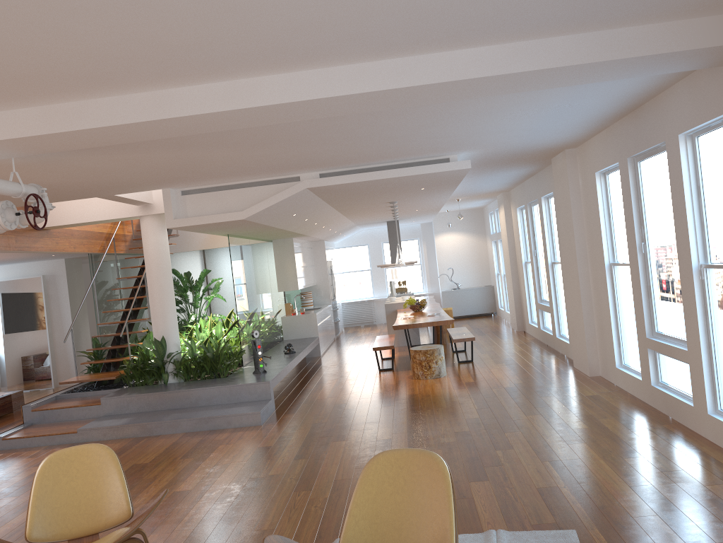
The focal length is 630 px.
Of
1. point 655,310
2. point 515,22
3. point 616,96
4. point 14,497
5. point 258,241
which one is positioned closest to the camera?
point 515,22

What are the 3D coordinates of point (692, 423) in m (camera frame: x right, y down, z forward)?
(2.67, 1.22, 5.04)

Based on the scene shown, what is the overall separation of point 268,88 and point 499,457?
10.7ft

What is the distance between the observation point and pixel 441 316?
9.56 m

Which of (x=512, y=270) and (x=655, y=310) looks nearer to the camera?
(x=655, y=310)

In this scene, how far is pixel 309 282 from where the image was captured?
13.2 metres

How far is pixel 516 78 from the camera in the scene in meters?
3.73

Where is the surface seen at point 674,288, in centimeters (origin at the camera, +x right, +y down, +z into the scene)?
(264, 14, 528)

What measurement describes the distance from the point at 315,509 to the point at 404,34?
3.08 metres

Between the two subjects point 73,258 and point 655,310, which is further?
point 73,258

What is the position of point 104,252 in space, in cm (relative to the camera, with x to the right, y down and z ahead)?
(-412, -31, 1006)

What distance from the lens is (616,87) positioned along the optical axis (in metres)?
4.59

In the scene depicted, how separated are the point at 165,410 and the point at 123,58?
525 cm

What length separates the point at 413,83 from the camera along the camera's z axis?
365 centimetres

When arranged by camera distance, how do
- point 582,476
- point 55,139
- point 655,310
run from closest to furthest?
point 55,139, point 582,476, point 655,310

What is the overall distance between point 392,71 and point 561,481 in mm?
2926

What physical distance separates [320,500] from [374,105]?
8.99ft

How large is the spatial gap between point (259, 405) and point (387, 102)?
435cm

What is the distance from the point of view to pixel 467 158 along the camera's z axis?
286 inches

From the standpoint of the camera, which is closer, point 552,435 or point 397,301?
point 552,435

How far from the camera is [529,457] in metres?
4.85

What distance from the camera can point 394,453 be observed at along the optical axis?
296 centimetres

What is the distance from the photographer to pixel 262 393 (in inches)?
293
